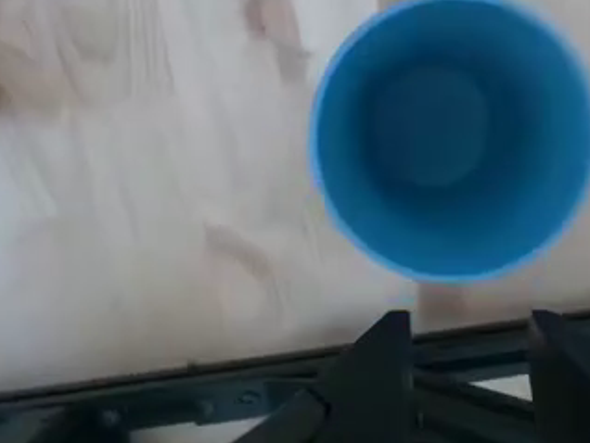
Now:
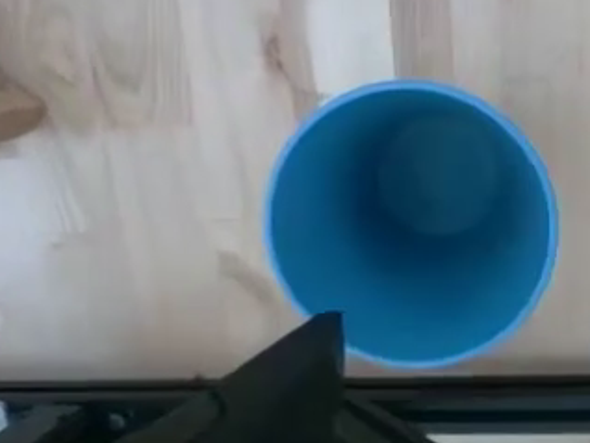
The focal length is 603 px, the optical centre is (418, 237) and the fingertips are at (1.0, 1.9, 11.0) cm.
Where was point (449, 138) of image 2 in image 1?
[443, 86]
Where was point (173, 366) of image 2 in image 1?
[163, 355]
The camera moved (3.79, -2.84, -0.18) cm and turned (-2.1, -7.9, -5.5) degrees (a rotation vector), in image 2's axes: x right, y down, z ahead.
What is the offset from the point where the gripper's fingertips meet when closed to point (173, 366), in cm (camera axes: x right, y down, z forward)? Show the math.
Match in image 1: (163, 355)
Lens distortion: small
Without the rotation = (163, 355) rotated by (2.1, 7.9, 5.5) degrees = (249, 307)
Parallax in x = 249 - 173 = 76 px
Pixels from centre = 249 - 418 = -169 px
Depth = (focal length * move right - pixels from centre * move ahead) / parallax = (603 * 3.79 - (-169) * (-0.18)) / 76 = (2285.37 - 30.42) / 76 = 2254.95 / 76 = 29.7 cm
Right of the camera = (x - centre x) * depth / focal length = (173 - 418) * 29.7 / 603 = -12.1 cm
Down from the camera = (y - centre y) * depth / focal length = (366 - 237) * 29.7 / 603 = 6.4 cm
From the fingertips = (right, down, depth) - fingertips = (-12.1, 6.4, 29.7) - (1.0, 1.9, 11.0) = (-13.1, 4.5, 18.7) cm
Between the fingers? no
